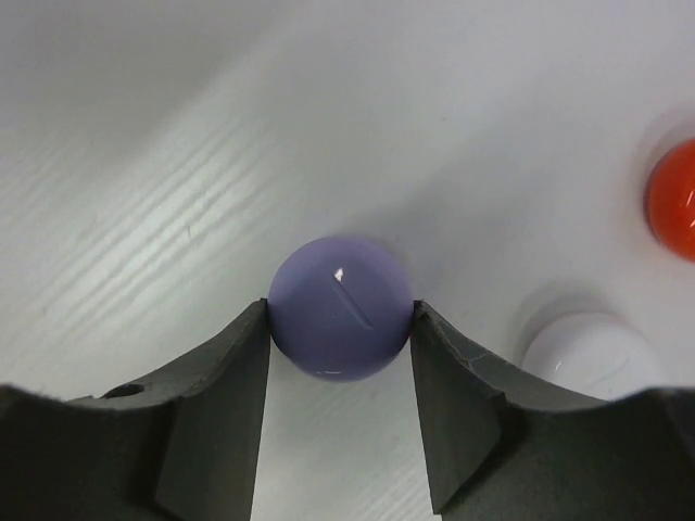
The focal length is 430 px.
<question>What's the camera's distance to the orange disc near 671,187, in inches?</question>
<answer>It's 5.8 inches away.</answer>
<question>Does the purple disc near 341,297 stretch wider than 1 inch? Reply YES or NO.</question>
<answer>YES.</answer>
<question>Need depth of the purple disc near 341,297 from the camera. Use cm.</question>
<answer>It's roughly 13.3 centimeters from the lens.</answer>
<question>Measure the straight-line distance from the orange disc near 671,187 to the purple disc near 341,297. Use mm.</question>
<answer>123 millimeters or so.</answer>
